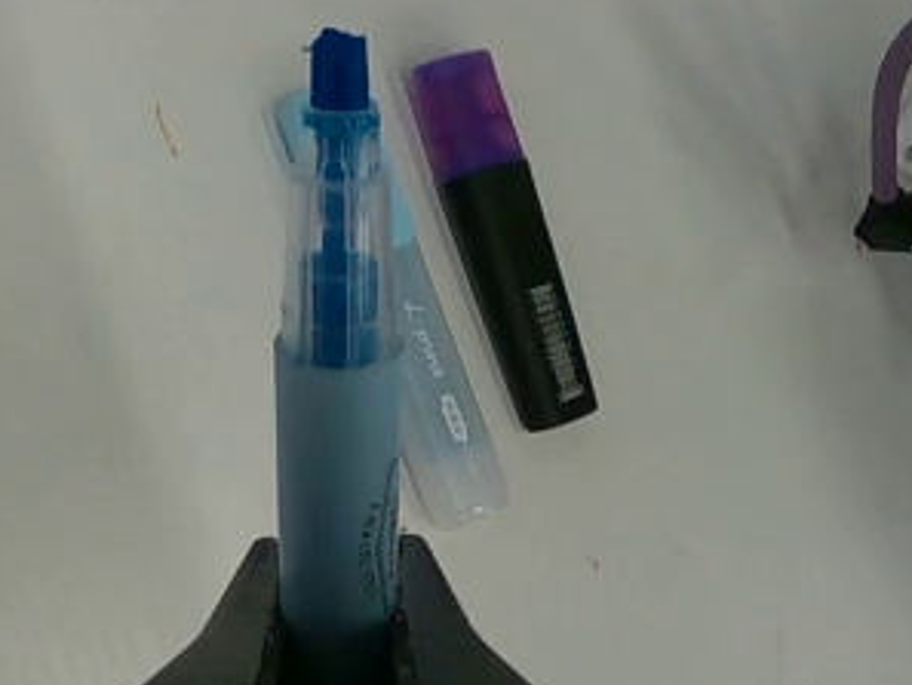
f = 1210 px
Query: If you extend the line from the light blue marker at pixel (x=342, y=597) through the stubby marker at pixel (x=505, y=238) beyond the stubby marker at pixel (x=505, y=238), does it keep heading left or right horizontally?
Result: right
Query: If the camera may only move in a straight line, which of the light blue marker at pixel (x=342, y=597) or the stubby marker at pixel (x=505, y=238) is the shorter trip to bump?
Result: the light blue marker
Query: Shove the stubby marker at pixel (x=505, y=238) toward the light blue marker at pixel (x=342, y=597): does it go left or right in this picture?
Result: left
Query: Turn the image a quarter turn anticlockwise: which of the stubby marker at pixel (x=505, y=238) or the light blue marker at pixel (x=342, y=597) is then nearer the left-hand edge?
Result: the stubby marker
